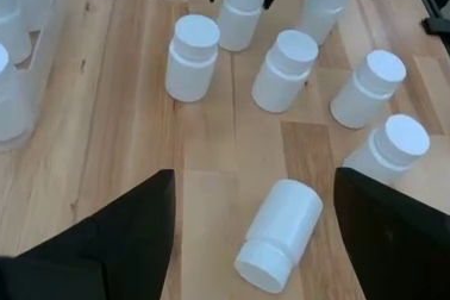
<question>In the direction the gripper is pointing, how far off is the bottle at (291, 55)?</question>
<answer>209 mm</answer>
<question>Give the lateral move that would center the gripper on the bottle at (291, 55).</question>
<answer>42 mm right</answer>
